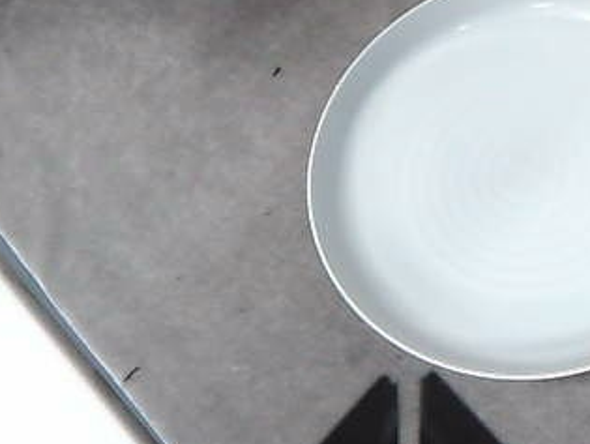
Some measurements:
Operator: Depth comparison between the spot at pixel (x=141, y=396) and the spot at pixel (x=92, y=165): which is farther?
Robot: spot at pixel (x=92, y=165)
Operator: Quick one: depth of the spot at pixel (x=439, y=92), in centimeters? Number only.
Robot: 37.6
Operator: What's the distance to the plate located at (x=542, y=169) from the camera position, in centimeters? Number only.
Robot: 34.3
